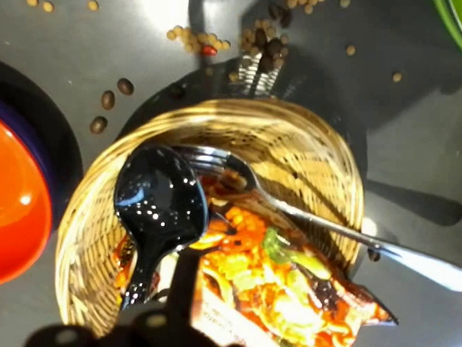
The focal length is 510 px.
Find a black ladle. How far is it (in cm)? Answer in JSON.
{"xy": [160, 198], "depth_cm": 27.4}
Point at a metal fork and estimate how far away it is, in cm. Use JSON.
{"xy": [357, 236], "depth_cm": 29.1}
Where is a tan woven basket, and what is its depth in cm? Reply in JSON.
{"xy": [315, 143], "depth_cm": 26.3}
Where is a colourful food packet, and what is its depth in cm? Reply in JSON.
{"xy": [281, 290], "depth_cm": 29.1}
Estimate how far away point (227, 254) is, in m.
0.290
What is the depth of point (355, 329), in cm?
29.1
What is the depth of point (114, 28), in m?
0.299
